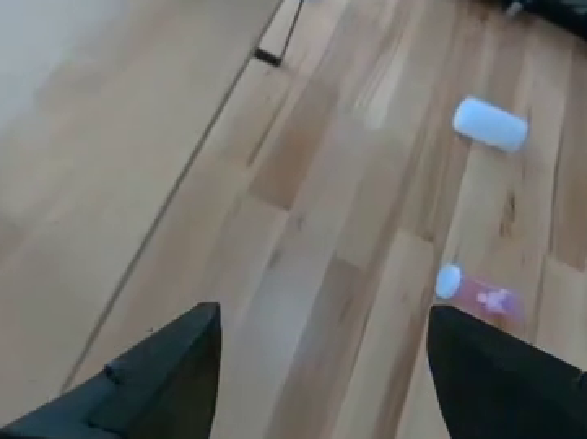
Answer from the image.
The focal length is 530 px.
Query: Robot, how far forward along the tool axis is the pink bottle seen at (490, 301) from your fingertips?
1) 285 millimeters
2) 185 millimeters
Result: 1)
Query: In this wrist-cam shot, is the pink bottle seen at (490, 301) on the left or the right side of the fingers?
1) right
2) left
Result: 1)
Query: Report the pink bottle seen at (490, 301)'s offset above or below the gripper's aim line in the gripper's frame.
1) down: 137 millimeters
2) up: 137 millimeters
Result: 1)
